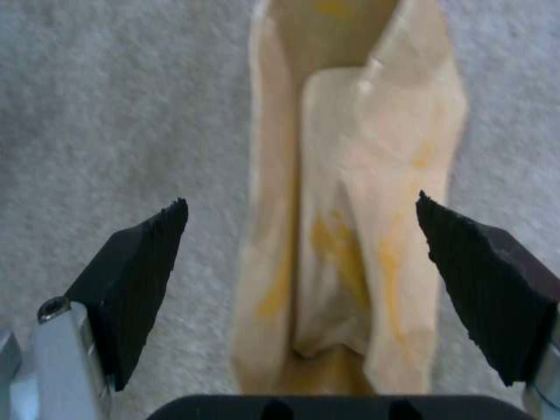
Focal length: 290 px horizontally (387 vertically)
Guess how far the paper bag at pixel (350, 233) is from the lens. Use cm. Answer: about 16.0 centimetres
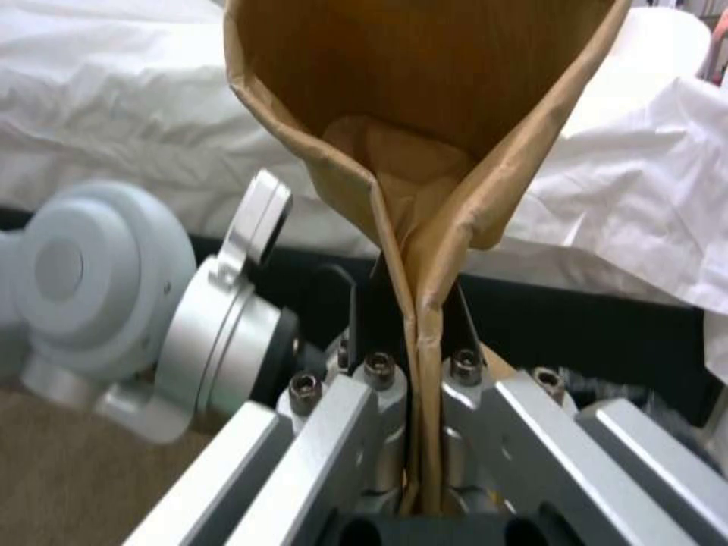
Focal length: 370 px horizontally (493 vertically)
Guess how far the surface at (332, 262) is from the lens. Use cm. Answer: about 57.3 centimetres
